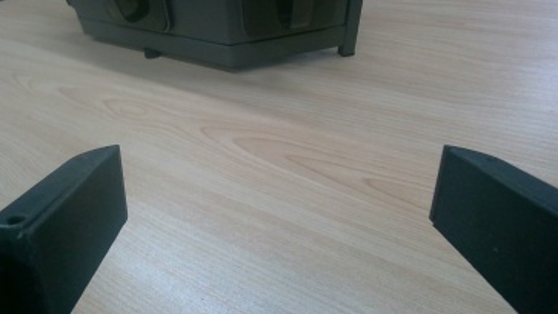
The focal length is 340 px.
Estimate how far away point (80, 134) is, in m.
0.240
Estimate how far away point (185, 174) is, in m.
0.202
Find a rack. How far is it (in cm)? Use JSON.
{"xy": [223, 3], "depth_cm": 25.8}
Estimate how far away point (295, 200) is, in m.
0.181
